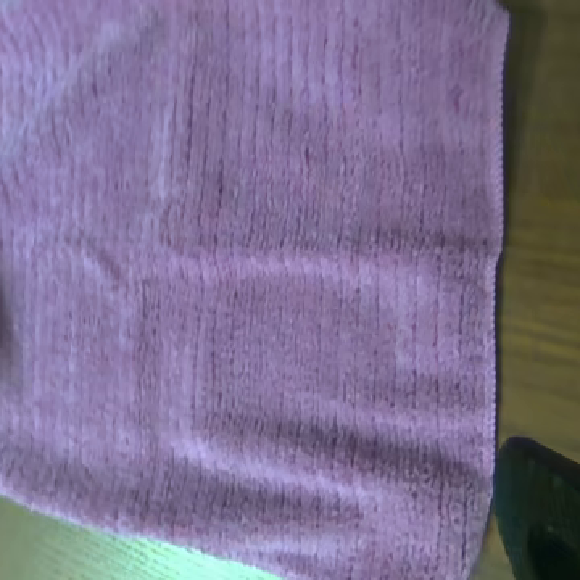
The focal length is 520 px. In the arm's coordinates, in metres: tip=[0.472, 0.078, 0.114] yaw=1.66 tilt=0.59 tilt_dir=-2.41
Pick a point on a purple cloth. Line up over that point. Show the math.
Purple cloth: pixel (200, 250)
Where the gripper would land: (350, 385)
Offset right in the picture ≈ -0.065 m
Offset up in the picture ≈ 0.056 m
Picture right, in the arm's axes = (cos(yaw), sin(yaw)) = (cos(1.66), sin(1.66)) = (-0.089, 0.996)
Picture up, in the arm's axes = (-sin(yaw), cos(yaw)) = (-0.996, -0.089)
Move = offset right × picture right + offset up × picture up = -0.065 × (-0.089, 0.996) + 0.056 × (-0.996, -0.089) = (-0.050, -0.070) m
Target = tip + move = (0.472, 0.078) + (-0.050, -0.070) = (0.422, 0.008) m
Distance to move = √((-0.050)² + (-0.070)²) = 0.086 m
Lined up before the move (within 0.02 m)? 0.086 ≥ 0.02, so no
